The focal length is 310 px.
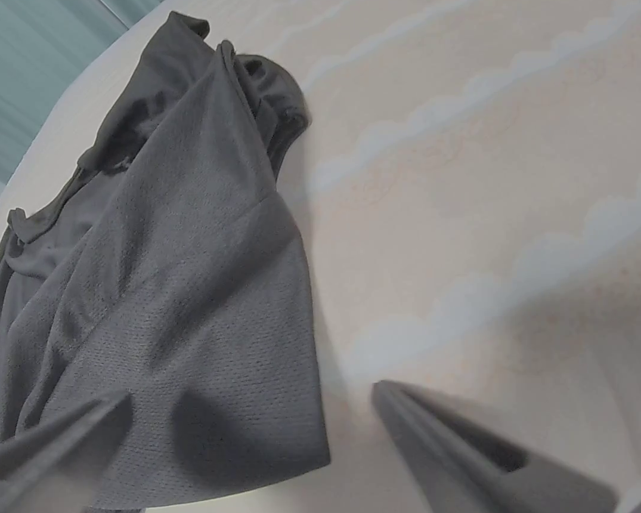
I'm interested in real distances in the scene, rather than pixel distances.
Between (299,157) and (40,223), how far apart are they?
304 mm

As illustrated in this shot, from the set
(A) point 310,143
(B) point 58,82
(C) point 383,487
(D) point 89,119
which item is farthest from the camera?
(B) point 58,82

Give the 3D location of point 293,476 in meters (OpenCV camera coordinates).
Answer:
(-0.005, 0.069, 0.086)

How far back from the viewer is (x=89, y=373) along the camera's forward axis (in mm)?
131

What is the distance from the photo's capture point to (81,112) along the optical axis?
1.456ft

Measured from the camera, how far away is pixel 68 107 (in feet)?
1.967

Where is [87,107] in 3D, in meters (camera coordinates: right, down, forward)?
(-0.430, -0.289, 0.437)

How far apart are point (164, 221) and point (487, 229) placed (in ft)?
0.496

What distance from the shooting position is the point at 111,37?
1.041m

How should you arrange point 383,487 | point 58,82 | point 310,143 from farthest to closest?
point 58,82 > point 310,143 > point 383,487

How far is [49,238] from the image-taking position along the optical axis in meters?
0.226

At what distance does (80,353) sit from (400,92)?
22.1cm

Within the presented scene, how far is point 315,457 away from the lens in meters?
0.086

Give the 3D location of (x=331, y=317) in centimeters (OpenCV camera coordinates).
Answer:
(0.4, 2.1, 10.8)

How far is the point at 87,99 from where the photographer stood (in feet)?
1.578

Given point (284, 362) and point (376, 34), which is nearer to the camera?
point (284, 362)

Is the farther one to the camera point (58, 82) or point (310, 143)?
point (58, 82)

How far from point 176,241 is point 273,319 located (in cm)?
6.6

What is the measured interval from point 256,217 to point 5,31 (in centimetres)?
191.9

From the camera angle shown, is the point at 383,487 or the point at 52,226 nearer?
the point at 383,487

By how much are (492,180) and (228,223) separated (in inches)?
4.49

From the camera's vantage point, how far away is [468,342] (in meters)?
0.088

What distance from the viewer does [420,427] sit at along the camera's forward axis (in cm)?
9.1
